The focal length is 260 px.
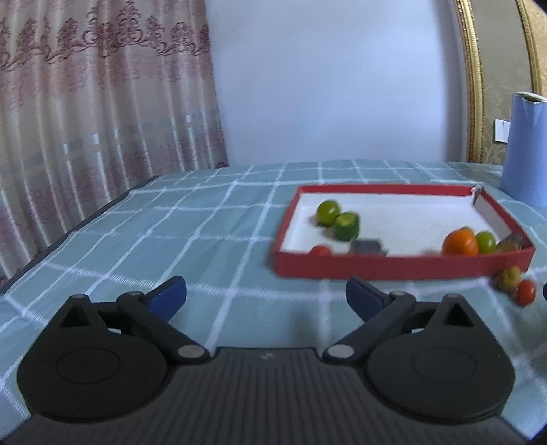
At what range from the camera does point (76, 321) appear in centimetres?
7.1

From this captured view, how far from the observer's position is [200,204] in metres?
0.455

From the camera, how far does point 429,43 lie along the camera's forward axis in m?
0.708

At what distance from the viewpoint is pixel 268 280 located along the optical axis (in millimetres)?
250

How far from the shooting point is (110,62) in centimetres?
72.8

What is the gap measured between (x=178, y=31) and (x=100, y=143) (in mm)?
682

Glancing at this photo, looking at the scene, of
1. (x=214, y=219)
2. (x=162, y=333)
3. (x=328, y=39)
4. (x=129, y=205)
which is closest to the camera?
(x=162, y=333)

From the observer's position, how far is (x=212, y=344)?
0.182m

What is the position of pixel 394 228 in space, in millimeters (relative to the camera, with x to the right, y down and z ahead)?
(167, 15, 305)

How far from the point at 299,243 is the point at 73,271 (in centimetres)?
32.2

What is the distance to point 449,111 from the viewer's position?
79.9cm

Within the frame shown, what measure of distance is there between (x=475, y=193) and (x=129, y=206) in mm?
669

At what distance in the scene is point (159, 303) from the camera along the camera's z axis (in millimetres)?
104

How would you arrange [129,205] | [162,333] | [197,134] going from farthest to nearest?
[197,134] > [129,205] > [162,333]

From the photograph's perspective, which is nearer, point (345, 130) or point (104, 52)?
point (104, 52)

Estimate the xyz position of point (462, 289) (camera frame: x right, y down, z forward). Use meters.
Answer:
(0.192, 0.071, 0.188)

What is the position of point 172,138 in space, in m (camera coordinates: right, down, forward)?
(-0.436, -0.358, 1.083)

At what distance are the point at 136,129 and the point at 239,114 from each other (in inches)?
21.60

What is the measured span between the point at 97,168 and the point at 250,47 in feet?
2.875

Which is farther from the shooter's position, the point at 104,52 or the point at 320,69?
the point at 320,69

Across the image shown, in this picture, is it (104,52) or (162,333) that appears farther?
(104,52)

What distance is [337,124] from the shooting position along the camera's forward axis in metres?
1.049

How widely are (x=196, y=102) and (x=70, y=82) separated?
0.687 metres
